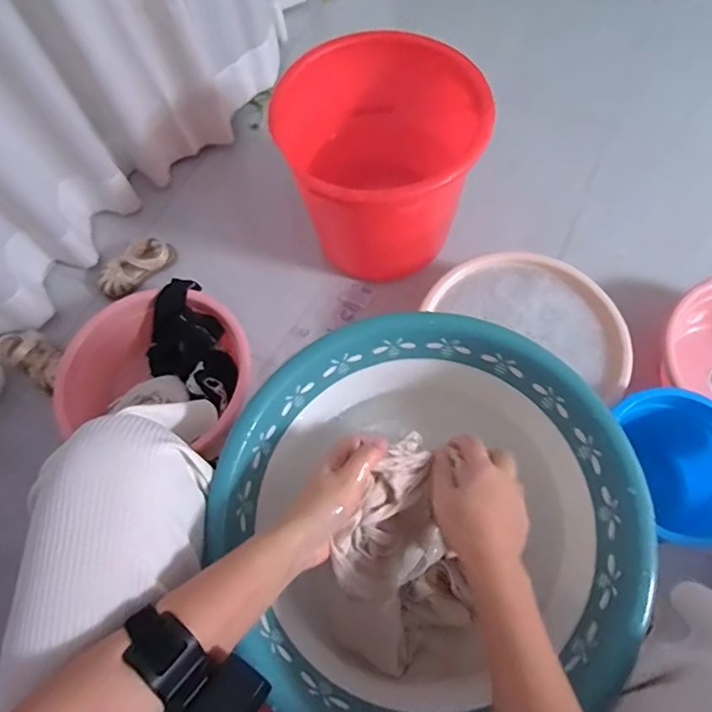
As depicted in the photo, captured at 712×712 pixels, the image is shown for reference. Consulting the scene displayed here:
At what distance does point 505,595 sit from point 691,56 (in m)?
1.845

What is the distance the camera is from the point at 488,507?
407 millimetres

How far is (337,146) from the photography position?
911 mm

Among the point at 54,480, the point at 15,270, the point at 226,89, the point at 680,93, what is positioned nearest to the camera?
the point at 54,480

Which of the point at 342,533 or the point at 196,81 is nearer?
the point at 342,533

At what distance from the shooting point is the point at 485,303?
32.16 inches

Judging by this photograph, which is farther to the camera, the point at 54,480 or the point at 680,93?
the point at 680,93

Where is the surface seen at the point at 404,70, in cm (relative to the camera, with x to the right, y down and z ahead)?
(8.1, -47.2, 82.2)

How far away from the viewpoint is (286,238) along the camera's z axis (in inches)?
52.64

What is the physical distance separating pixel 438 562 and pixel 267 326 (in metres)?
0.590

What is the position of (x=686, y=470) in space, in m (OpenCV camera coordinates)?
(0.489, 0.169, 0.738)

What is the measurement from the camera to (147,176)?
1049 millimetres

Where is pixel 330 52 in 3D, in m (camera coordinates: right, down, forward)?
(-0.040, -0.481, 0.791)

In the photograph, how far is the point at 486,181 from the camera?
4.613 feet

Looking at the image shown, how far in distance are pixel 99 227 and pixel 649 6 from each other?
5.562ft

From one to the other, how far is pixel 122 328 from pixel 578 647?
2.578 feet

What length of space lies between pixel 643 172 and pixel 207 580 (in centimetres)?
188.4

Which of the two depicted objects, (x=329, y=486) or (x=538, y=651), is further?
(x=329, y=486)

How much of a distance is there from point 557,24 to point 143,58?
1.356 m

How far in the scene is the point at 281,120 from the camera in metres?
0.803

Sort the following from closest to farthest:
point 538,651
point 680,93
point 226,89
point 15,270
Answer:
point 538,651 → point 15,270 → point 226,89 → point 680,93

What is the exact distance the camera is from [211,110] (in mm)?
1034

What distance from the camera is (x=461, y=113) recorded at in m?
0.839
